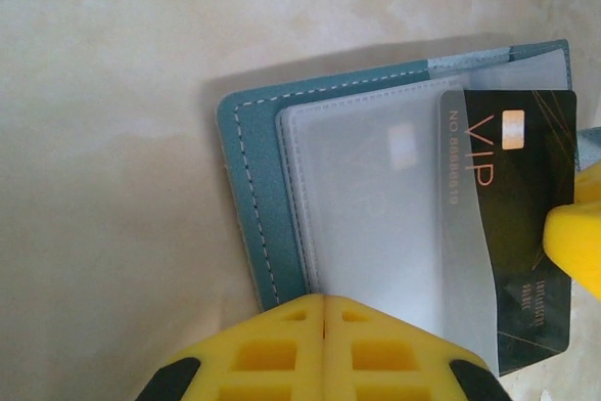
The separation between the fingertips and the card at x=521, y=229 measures 0.065 m.
